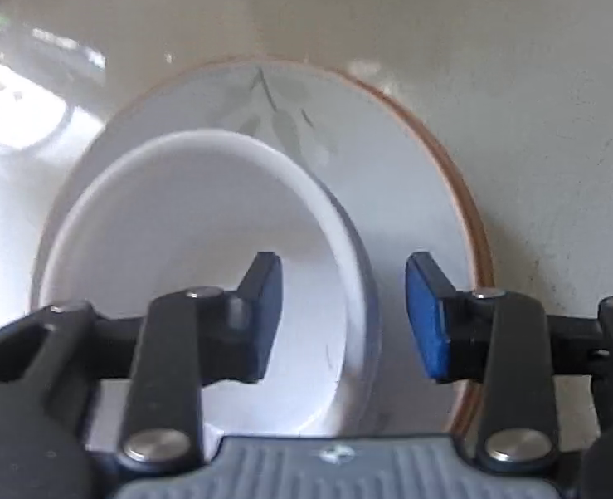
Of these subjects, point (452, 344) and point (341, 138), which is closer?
point (452, 344)

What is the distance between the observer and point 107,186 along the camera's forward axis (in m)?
0.17

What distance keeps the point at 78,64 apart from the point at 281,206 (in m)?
0.24

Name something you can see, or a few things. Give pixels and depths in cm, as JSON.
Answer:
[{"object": "bowls", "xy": [198, 222], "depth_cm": 18.4}]

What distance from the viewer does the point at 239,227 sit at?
0.18m

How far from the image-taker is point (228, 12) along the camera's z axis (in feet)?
0.99

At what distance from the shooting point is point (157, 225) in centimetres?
18.3

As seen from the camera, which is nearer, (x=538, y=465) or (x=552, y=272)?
(x=538, y=465)

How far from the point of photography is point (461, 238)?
7.14 inches

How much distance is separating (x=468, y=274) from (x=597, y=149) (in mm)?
83

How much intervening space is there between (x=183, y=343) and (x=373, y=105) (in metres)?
0.13

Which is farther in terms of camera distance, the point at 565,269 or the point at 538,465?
the point at 565,269

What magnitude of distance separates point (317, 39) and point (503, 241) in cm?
12.9

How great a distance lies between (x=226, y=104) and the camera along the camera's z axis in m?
0.24

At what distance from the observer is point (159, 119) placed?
0.24 m

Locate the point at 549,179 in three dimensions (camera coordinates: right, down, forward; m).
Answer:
(0.092, -0.024, 0.220)

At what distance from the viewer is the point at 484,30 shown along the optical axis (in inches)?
9.41

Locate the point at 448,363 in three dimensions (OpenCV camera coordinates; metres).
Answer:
(0.023, 0.020, 0.100)
